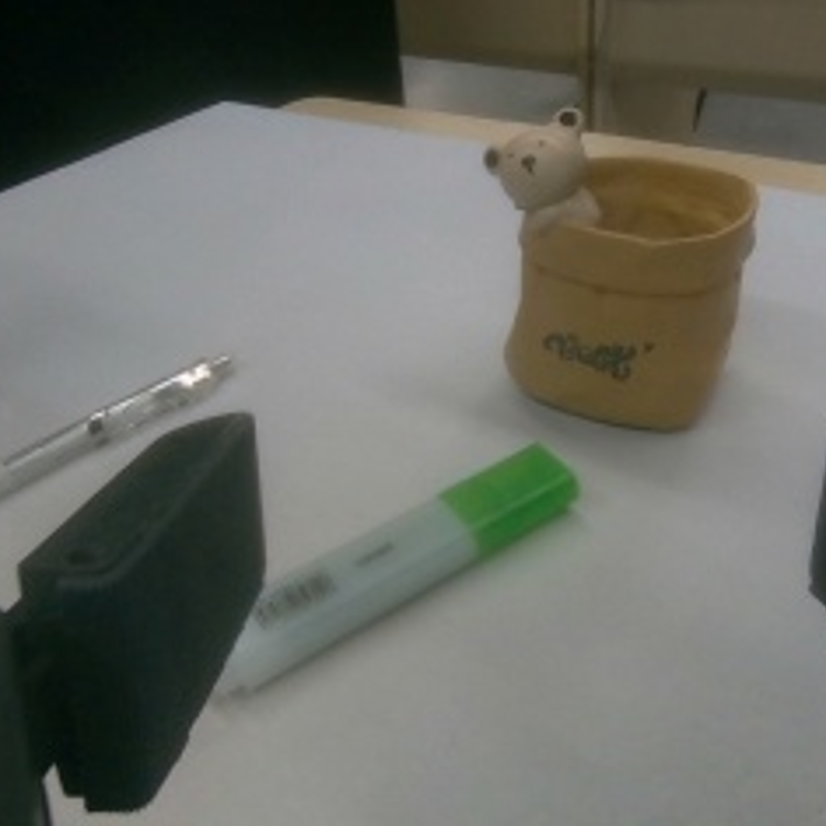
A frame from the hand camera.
will need to grip the tan sack-shaped pot at (631, 278), how wide is it
Use meters. Tell me briefly. Answer: Approximately 0.071 metres.
depth of the highlighter at (348, 589)
Use meters. Tell me briefly. Answer: 0.211 metres from the camera.
